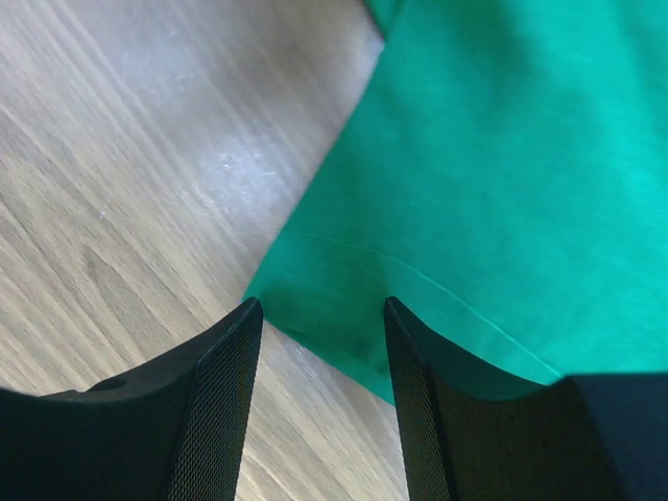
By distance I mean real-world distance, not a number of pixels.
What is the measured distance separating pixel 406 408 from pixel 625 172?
0.107 m

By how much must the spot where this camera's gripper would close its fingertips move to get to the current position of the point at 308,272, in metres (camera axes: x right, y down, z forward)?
(-0.005, -0.012, 0.004)

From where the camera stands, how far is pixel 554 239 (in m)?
0.143

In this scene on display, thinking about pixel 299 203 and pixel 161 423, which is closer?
pixel 161 423

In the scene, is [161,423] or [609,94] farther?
[609,94]

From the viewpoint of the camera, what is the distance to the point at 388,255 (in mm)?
150

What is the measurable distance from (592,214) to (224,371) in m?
0.128

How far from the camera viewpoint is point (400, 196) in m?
0.142

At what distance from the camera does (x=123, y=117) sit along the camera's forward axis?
0.144 m

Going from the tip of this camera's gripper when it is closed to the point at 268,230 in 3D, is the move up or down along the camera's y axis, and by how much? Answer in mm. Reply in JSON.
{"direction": "up", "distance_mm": 28}

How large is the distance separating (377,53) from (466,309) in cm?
9.4

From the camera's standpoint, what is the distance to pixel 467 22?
0.125 m

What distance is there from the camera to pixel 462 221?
0.472 ft

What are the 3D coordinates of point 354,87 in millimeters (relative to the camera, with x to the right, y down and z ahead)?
(6, -54, 135)

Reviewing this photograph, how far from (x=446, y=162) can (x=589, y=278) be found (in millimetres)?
67

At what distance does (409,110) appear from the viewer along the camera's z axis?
0.133m

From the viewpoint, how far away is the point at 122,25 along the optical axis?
0.444 ft

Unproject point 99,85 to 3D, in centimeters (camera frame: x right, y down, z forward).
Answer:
(-8.2, -5.8, 14.2)

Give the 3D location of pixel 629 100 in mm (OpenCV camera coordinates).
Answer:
(92, -48, 128)

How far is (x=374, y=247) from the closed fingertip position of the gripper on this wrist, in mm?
28

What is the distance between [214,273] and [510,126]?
0.383 feet

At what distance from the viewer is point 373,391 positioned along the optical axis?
0.543 feet

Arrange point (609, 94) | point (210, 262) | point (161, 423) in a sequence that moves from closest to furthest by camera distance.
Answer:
point (161, 423) → point (609, 94) → point (210, 262)

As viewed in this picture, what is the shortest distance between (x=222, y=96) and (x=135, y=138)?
36 mm

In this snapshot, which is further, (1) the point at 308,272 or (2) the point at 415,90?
(1) the point at 308,272

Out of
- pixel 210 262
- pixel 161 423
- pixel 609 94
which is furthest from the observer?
pixel 210 262

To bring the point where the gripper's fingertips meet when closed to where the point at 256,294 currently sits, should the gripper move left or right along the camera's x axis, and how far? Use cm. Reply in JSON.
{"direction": "left", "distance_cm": 2.5}
